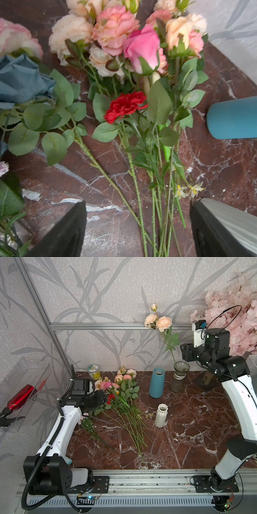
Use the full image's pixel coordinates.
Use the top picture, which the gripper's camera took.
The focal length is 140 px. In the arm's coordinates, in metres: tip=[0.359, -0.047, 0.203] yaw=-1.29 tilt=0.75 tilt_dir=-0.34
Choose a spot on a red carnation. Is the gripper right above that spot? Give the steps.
Red carnation: at (124, 105)
Spot straight below the gripper: (88, 168)
Offset right in the picture: about 0.033 m
Offset up in the picture: about 0.092 m
Picture right, in the arm's axes = (cos(yaw), sin(yaw)) = (cos(-1.29), sin(-1.29)) = (0.277, -0.961)
Picture up, in the arm's axes = (-sin(yaw), cos(yaw)) = (0.961, 0.277)
Move = offset right * picture right + offset up * picture up = 0.033 * (0.277, -0.961) + 0.092 * (0.961, 0.277) = (0.098, -0.006) m
New position = tip + move = (0.359, -0.047) + (0.098, -0.006) = (0.457, -0.053) m
Distance to move = sqrt(0.098^2 + (-0.006)^2) = 0.098 m
Lined up (within 0.02 m)? 0.098 >= 0.02, so no
